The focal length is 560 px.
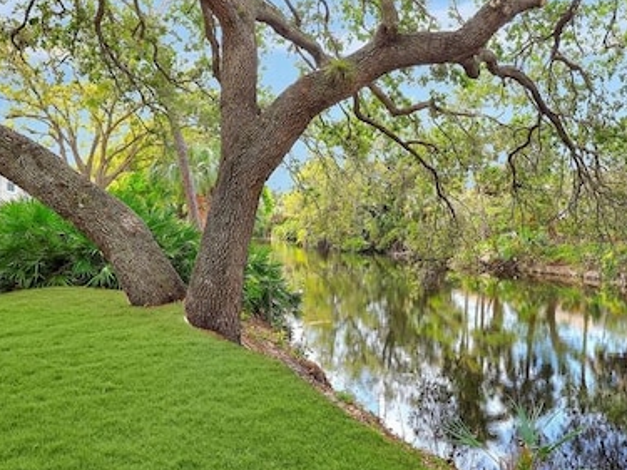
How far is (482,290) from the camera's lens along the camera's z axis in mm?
21889

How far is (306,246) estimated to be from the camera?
165 ft

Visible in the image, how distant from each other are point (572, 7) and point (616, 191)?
2700 mm

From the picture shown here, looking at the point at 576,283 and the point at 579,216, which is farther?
the point at 576,283

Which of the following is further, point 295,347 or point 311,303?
point 311,303

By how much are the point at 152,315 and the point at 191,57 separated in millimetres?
6103

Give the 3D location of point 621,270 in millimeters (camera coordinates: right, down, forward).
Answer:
(13004, 1507, 22255)

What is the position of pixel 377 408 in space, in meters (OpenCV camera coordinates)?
(1.03, 2.75, 8.95)

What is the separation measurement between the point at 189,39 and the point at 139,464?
8791 millimetres

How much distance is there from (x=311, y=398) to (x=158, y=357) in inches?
61.6

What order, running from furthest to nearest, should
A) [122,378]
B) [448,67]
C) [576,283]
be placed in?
[576,283] > [448,67] > [122,378]

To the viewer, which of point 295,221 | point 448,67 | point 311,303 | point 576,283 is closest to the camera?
point 448,67

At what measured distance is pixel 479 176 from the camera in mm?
9057

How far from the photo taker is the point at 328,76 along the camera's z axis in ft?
20.1

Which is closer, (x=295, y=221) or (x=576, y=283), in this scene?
(x=576, y=283)

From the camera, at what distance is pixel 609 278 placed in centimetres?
2263

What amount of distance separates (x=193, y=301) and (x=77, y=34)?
5.05 meters

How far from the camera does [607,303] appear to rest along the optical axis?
18408mm

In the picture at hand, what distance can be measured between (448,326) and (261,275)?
21.0 ft

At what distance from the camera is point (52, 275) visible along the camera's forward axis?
30.6ft

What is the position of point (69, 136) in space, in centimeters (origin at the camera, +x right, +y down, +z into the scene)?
(-946, -393, 2379)

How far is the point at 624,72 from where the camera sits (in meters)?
6.51

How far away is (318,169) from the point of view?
1158 cm
